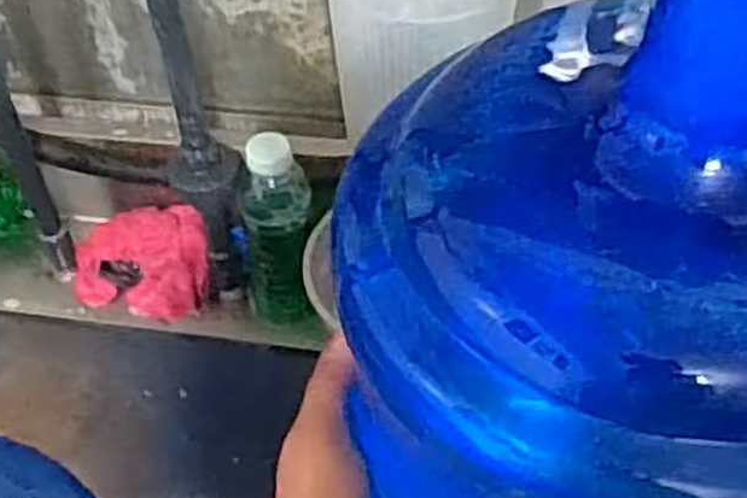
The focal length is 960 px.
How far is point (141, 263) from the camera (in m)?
0.784
